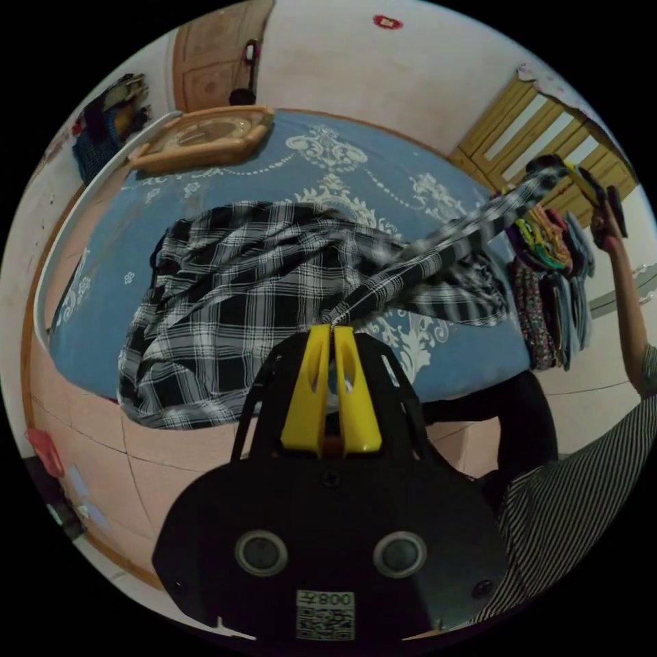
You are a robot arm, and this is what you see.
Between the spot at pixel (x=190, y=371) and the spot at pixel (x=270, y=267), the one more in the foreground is the spot at pixel (x=190, y=371).
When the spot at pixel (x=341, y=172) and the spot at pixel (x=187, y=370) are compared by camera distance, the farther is the spot at pixel (x=341, y=172).
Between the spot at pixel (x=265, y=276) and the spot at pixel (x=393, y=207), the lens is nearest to the spot at pixel (x=265, y=276).
